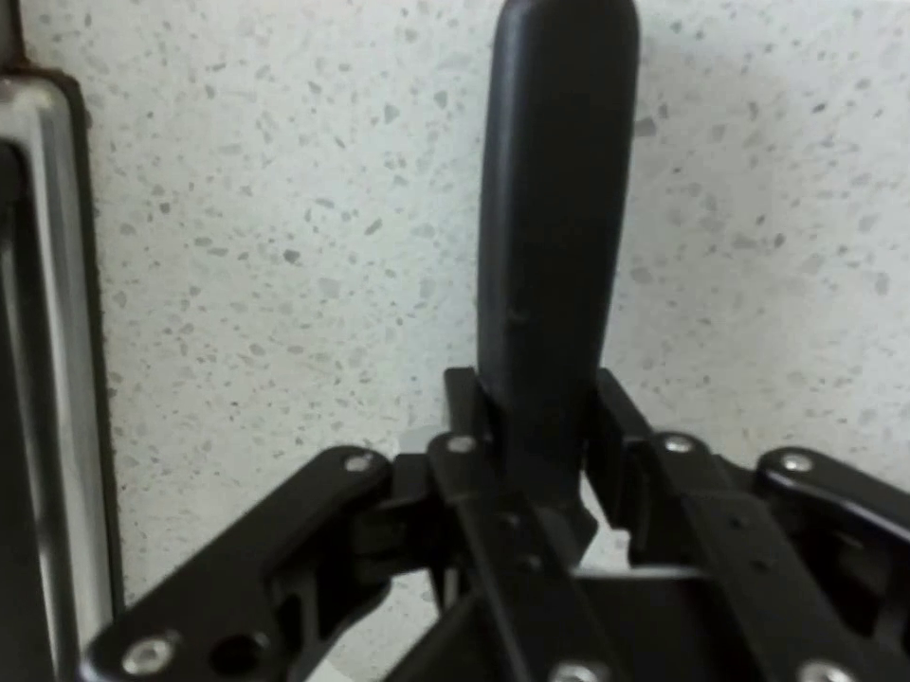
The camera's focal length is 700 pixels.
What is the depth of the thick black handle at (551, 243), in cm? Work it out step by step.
Actual span ≈ 2.7 cm
Edge pixels: (480, 237), (617, 249)
Span in the image = √((617 - 480)² + (249 - 237)²) = 138 px
Distance from the camera = focal length × actual span / span in the image = 700 × 2.7 / 138 = 13.7 cm
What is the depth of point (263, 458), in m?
0.196
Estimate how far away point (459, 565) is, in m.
0.096
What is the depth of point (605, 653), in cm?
7.2
